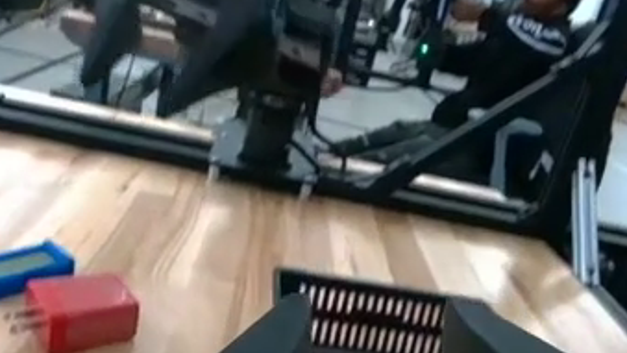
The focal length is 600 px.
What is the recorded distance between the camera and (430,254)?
0.647 meters

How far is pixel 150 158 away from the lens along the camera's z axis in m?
0.725

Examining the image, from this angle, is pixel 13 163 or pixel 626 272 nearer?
pixel 13 163

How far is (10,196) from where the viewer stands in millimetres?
549

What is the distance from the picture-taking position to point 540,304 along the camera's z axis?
0.583 metres

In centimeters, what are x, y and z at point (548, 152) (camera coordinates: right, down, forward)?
(29.4, -2.9, 74.7)

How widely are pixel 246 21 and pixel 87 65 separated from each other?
95 mm

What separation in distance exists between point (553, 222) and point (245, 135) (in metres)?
0.410

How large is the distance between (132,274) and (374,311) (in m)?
0.192

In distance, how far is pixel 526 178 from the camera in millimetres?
783

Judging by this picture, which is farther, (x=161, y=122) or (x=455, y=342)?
(x=161, y=122)

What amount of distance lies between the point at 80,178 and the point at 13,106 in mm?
204

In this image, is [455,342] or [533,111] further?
[533,111]

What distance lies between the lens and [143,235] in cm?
53.6

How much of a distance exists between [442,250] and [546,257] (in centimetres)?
15.0

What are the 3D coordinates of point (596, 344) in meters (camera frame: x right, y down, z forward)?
(0.257, 0.153, 0.526)

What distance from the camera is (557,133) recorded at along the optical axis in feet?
2.415

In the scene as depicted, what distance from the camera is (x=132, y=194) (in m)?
0.616

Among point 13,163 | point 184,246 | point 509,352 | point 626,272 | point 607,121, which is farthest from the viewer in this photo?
point 626,272

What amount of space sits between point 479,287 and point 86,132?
48.8 cm

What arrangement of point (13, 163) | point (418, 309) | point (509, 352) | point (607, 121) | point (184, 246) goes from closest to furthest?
point (509, 352) < point (418, 309) < point (184, 246) < point (13, 163) < point (607, 121)

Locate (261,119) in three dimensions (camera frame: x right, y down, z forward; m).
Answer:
(-0.060, -0.065, 0.712)

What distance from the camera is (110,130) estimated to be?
754mm
